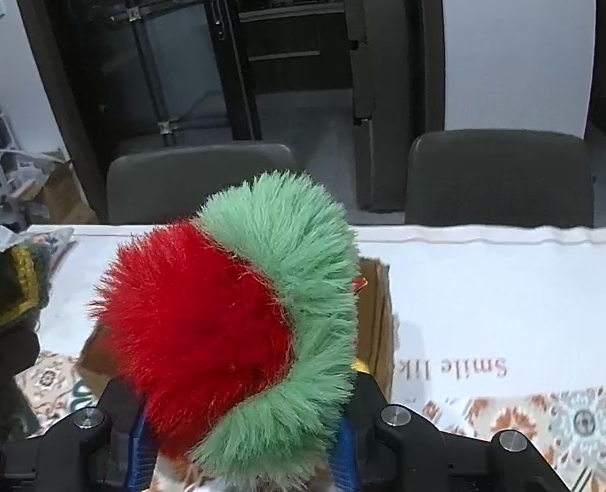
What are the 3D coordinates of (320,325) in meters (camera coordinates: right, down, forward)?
(0.004, 0.016, 0.082)

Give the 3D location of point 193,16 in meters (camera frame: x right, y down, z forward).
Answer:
(-0.371, -0.836, 1.263)

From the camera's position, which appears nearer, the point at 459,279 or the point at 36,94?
the point at 459,279

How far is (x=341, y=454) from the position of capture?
79 mm

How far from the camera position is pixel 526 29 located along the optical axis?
1037 millimetres

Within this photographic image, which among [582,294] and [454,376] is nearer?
[454,376]

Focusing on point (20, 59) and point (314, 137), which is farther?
point (314, 137)

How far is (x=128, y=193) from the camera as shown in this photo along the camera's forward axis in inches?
26.85

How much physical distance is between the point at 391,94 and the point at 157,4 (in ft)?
3.153

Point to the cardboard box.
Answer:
(375, 322)

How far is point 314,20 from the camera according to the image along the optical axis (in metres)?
2.808

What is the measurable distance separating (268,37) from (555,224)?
114.81 inches

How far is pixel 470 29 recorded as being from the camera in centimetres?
108.1

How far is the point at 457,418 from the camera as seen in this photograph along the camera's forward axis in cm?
36.3

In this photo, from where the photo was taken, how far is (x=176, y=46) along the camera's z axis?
4.421ft

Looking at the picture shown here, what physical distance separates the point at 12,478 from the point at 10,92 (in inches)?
76.86

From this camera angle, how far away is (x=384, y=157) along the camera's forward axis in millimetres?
1690
